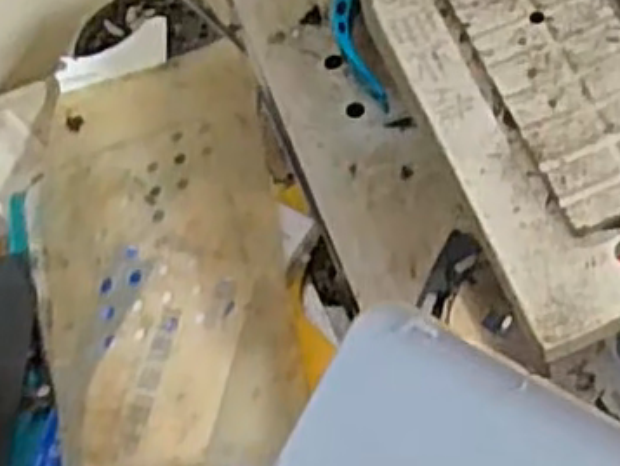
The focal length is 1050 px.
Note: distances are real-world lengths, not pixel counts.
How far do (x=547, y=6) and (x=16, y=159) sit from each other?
24.6 cm

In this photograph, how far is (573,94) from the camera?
250 mm

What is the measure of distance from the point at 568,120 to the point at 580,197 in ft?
0.07

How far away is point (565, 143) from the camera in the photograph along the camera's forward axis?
24.5 centimetres

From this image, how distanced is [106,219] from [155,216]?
1.8cm

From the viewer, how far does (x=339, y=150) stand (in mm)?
318

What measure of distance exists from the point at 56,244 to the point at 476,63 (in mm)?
183

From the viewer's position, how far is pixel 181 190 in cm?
37.9

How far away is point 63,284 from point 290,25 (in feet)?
0.39

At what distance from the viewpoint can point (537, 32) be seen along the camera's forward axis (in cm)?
26.0

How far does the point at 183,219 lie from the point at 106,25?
116 mm

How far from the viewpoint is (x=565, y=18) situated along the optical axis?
261 millimetres

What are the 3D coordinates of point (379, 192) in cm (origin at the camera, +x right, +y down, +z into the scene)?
(2.0, -1.2, 30.9)

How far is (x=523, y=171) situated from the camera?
0.803 ft

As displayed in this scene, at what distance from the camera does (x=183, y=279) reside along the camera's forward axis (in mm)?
365

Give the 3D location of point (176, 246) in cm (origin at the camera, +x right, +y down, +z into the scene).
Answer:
(-4.5, 0.4, 37.1)

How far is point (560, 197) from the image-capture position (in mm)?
240

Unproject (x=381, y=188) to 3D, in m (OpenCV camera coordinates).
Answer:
(0.021, -0.013, 0.310)
